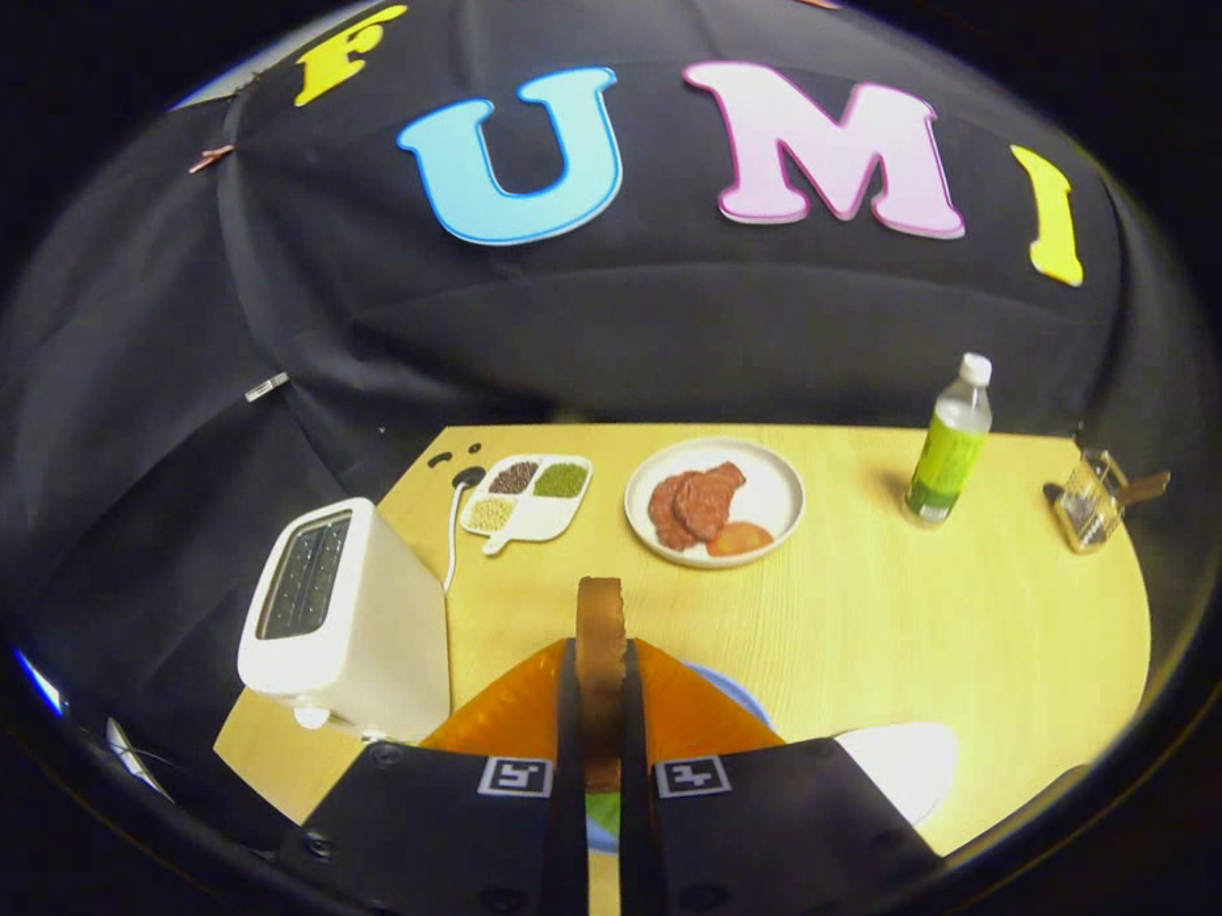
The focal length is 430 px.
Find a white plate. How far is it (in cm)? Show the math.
Position in the image: (768, 502)
Endpoints: (624, 503), (803, 503)
Apparent size = 803 - 624 = 179 px
Real size ≈ 20.2 cm
Distance from the camera = focal length * real size / apparent size = 430 * 20.2 / 179 = 48.5 cm
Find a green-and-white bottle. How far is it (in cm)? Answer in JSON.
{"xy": [959, 426], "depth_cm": 29.1}
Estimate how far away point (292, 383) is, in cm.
77.8
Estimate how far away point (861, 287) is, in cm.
42.9
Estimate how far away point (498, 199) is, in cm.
45.9
